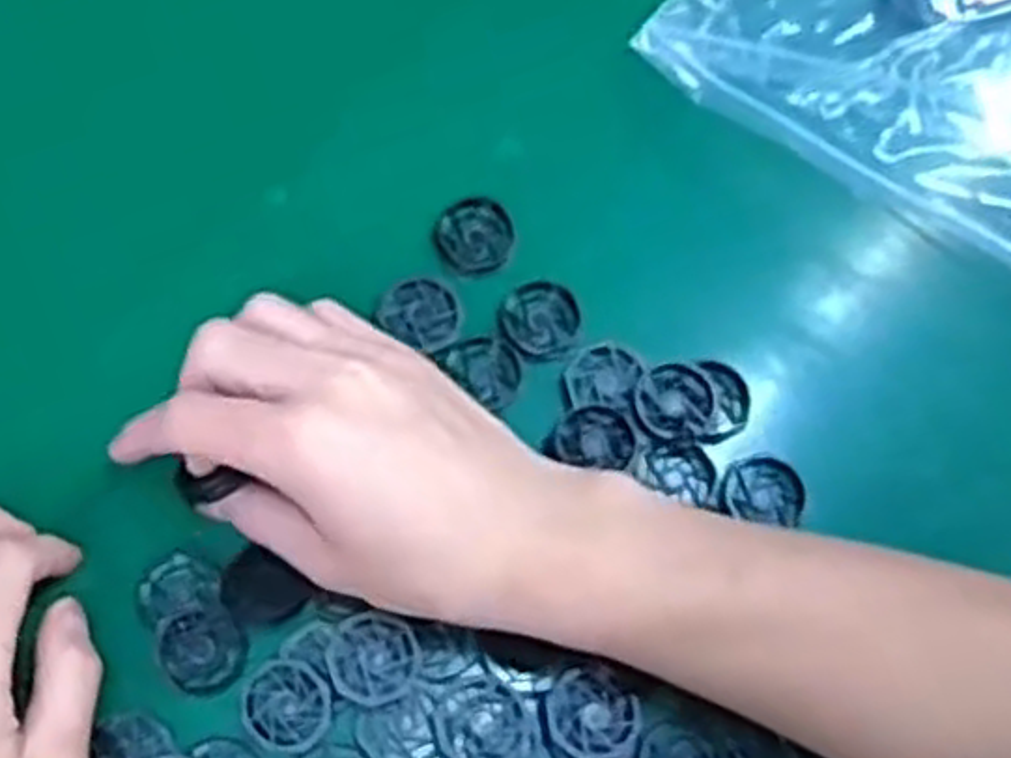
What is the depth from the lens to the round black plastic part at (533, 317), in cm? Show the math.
Opposite edges: (496, 320), (581, 320)
Real size across the view ~ 3.2 cm
Size in pixels = 581 - 496 = 85 px
Focal length ~ 1270 px
Distance = focal length * real size / size in pixels = 1270 * 3.2 / 85 = 47.8 cm
